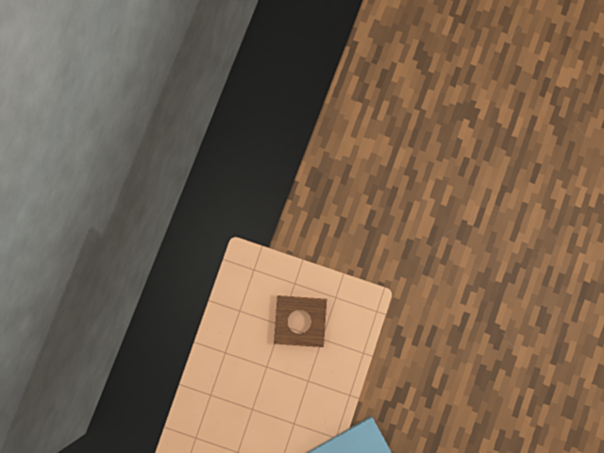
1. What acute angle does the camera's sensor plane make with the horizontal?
About 6 deg
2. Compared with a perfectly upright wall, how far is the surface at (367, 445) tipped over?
About 90 deg
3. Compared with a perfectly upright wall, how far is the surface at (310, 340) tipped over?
About 90 deg
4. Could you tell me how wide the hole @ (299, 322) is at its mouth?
About 31 mm
